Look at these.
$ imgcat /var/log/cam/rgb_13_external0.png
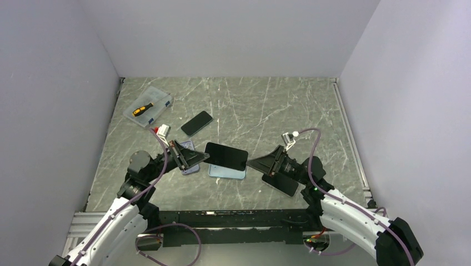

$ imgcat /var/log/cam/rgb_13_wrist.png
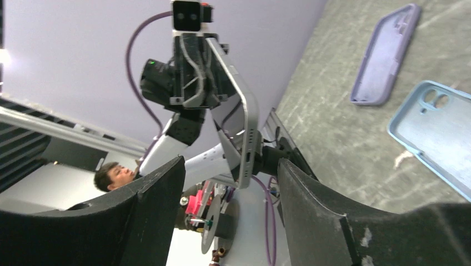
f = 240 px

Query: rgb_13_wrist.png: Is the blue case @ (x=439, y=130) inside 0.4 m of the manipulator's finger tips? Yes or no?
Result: Yes
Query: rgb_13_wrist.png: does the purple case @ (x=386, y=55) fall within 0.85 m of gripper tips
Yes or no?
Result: Yes
